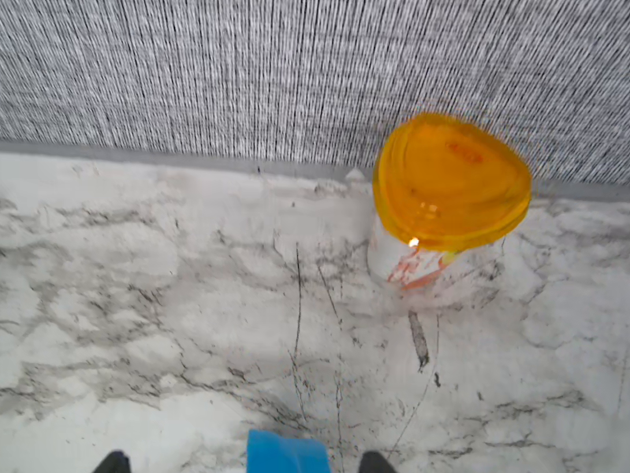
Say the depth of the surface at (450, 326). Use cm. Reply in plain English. The distance between the lens and the surface at (450, 326) is 33.3 cm.
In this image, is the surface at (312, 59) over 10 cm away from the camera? Yep.
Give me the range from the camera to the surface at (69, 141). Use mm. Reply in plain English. The range from the camera to the surface at (69, 141) is 363 mm.
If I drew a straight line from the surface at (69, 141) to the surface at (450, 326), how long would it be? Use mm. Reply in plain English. A straight line from the surface at (69, 141) to the surface at (450, 326) would be 390 mm long.
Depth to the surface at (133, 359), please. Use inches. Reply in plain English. The distance between the lens and the surface at (133, 359) is 11.1 in.
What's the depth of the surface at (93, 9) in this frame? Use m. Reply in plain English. Measured from the camera, the surface at (93, 9) is 0.273 m away.
